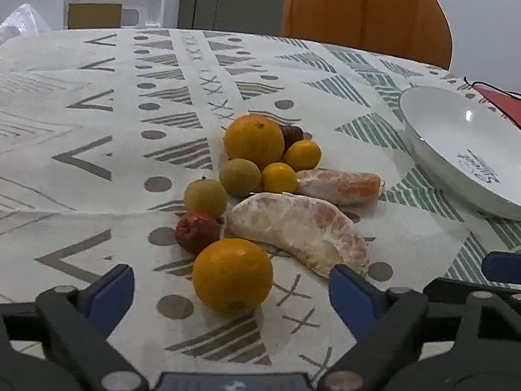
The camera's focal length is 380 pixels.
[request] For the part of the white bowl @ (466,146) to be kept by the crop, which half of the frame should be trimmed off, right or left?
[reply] left
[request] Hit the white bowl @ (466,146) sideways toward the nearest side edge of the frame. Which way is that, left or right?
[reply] right
